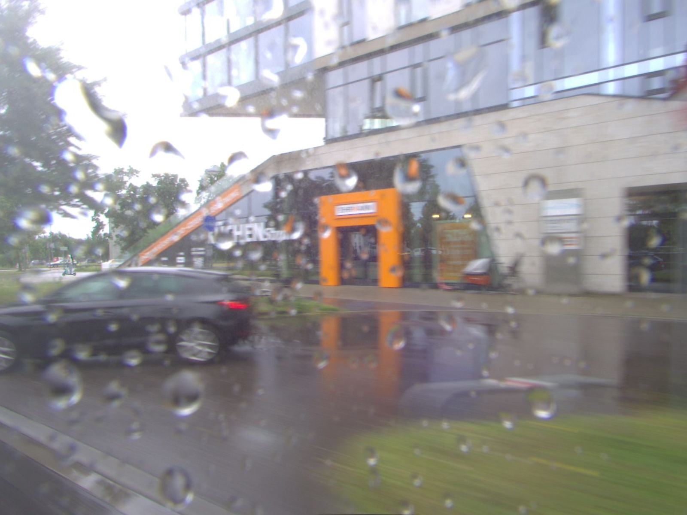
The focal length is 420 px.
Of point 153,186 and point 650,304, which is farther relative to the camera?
point 153,186

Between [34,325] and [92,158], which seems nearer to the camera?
[34,325]

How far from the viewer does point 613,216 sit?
13373 mm

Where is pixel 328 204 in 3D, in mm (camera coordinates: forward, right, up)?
(19625, -685, 2357)

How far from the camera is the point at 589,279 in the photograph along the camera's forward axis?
13.8 m

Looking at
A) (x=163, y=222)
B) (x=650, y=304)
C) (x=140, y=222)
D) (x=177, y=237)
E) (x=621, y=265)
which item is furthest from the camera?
(x=163, y=222)

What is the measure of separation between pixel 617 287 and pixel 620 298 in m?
0.53

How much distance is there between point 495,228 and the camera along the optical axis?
15.6 m

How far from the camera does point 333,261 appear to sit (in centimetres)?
1947

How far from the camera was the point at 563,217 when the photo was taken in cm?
1357

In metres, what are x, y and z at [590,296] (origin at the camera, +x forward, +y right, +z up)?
(13.55, 8.19, -1.23)

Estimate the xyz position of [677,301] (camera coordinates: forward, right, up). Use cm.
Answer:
(1165, 963, -123)

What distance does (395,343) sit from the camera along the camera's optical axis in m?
17.5

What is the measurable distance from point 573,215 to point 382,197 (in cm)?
748

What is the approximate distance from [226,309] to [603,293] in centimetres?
1259

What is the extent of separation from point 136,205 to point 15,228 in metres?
21.5

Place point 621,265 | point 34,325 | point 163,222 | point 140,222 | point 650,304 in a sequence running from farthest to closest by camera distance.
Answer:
1. point 163,222
2. point 140,222
3. point 621,265
4. point 650,304
5. point 34,325

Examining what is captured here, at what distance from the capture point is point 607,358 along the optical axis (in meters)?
13.4

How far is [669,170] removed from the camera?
1249 cm

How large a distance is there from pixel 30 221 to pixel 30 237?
2.21 metres

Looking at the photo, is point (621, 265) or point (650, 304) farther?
point (621, 265)

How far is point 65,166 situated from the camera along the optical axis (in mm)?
14042

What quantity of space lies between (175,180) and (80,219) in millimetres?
62258
